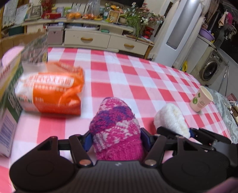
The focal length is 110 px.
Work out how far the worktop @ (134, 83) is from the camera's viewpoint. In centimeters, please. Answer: 30.2
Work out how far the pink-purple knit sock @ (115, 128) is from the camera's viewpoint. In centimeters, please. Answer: 11.7
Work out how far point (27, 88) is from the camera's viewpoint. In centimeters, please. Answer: 12.1
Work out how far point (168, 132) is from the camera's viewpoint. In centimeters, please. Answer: 16.5
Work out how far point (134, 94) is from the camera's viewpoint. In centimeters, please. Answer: 27.0
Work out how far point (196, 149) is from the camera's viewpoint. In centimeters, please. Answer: 6.7
